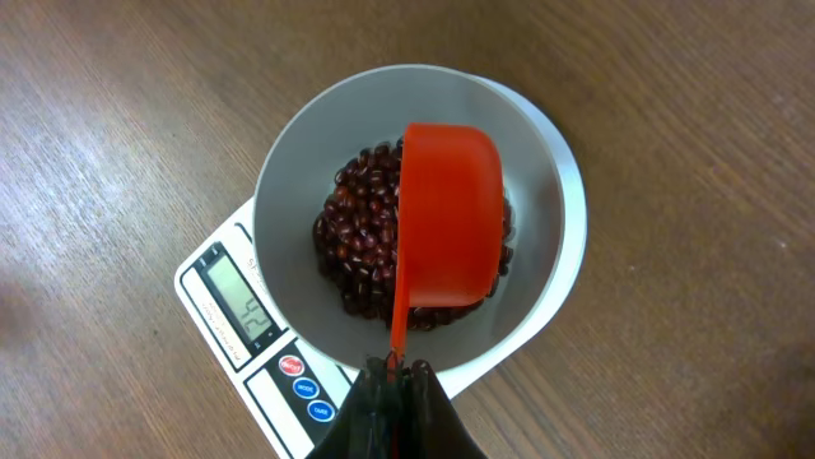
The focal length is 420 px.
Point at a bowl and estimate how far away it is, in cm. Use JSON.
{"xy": [358, 115], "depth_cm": 18.2}
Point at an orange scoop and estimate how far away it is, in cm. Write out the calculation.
Location: (451, 185)
Endpoints: (398, 241), (499, 247)
Apparent size = √((499 − 398)² + (247 − 241)²) = 101 px
Real size ≈ 2.9 cm
Distance from the camera = focal length × real size / apparent size = 420 × 2.9 / 101 = 12.1 cm
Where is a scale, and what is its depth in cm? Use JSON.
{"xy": [289, 381], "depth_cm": 22.5}
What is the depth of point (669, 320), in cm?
21.3
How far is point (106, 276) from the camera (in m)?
0.275
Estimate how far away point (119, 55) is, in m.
0.294
